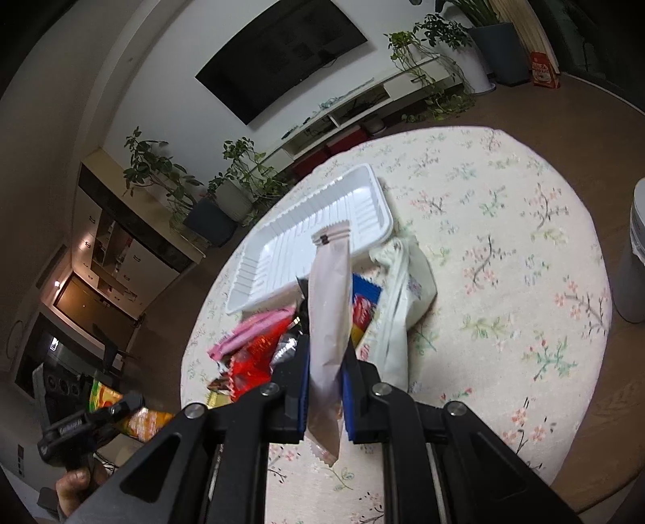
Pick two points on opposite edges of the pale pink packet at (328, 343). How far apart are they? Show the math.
Actual span ≈ 1.4 cm
Opposite edges: (310, 343), (347, 343)
Span in pixels = 347 - 310 = 37 px
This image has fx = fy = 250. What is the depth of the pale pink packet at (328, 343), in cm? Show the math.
Depth = focal length · actual span / span in pixels = 250 · 1.4 / 37 = 9.5 cm
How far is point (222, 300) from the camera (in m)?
0.493
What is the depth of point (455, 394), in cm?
13.4
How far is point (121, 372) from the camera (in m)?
2.838
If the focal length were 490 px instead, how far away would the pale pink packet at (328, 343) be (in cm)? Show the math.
Depth = focal length · actual span / span in pixels = 490 · 1.4 / 37 = 18.5 cm
